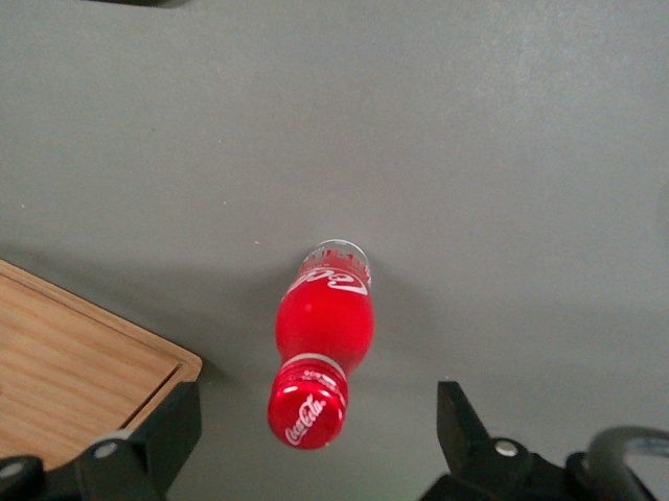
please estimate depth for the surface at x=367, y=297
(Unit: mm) approximately 224mm
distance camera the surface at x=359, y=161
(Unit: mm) approximately 305mm
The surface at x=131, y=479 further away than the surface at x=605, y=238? no
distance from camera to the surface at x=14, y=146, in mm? approximately 309mm
